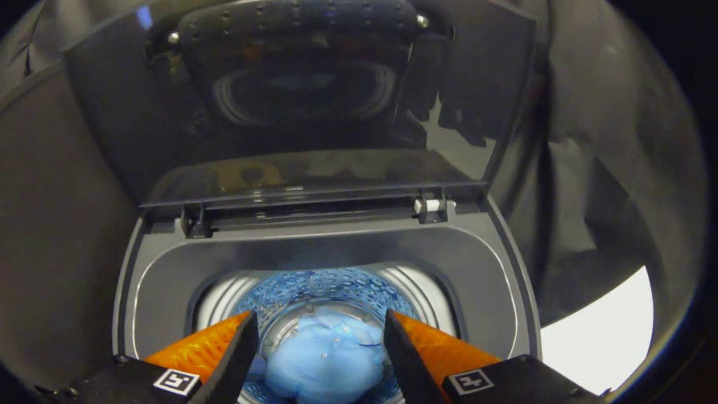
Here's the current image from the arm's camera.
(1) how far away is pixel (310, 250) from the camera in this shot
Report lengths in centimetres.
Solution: 21.6 centimetres
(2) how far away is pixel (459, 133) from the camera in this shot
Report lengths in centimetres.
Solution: 20.9 centimetres
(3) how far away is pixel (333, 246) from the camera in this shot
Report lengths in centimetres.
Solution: 21.6 centimetres
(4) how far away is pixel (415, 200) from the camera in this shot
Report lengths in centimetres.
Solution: 24.3 centimetres
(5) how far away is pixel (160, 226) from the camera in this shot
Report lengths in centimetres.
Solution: 20.0 centimetres
